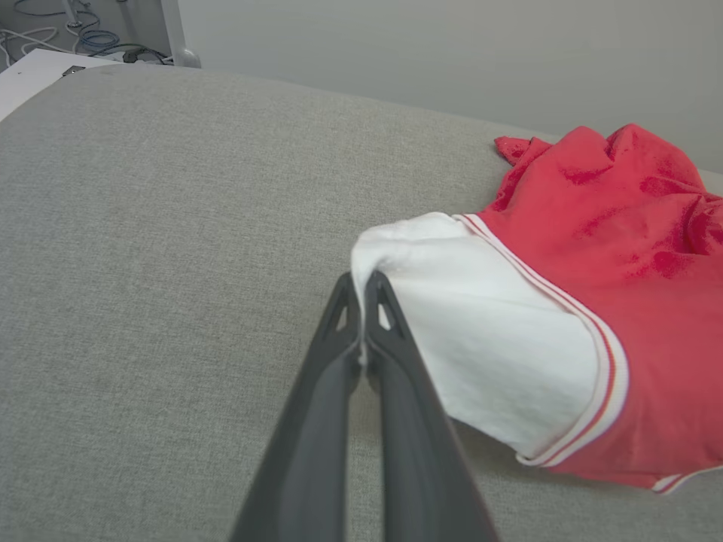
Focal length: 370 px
In the actual world, the point at 393,47 is how far from the point at 96,397 in m? No need to be exact. Digits only.

0.60

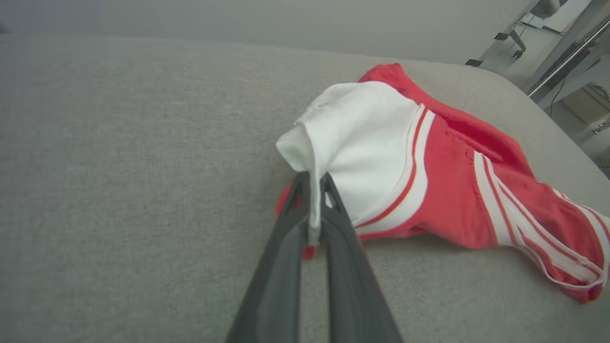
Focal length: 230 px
In the actual world, the point at 119,147 is how far from the point at 510,227 in m? No need to be exact. Digits only.

0.33

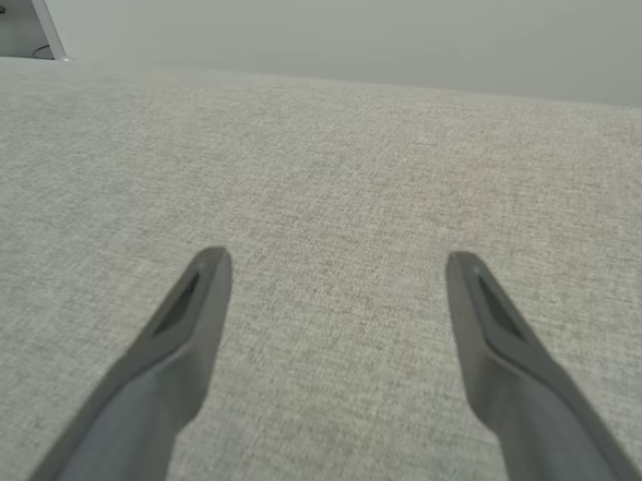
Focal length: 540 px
In the actual world, the point at 622,369 is how far from the point at 316,442 in m? No need to be exact. Digits only.

0.08

